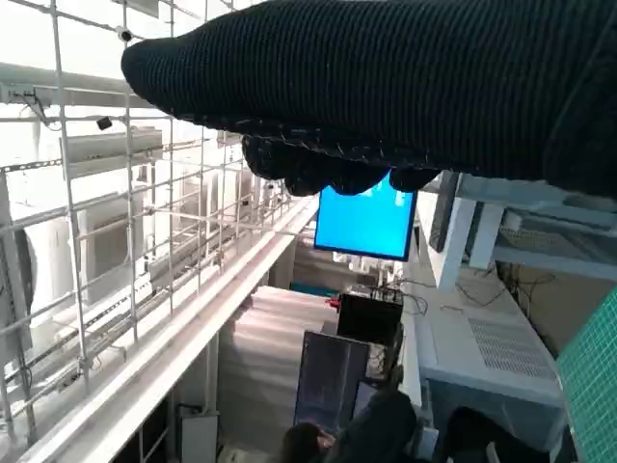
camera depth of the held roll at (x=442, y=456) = Not visible
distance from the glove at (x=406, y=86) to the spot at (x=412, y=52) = 0.5 cm
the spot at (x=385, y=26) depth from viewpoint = 5.8 cm
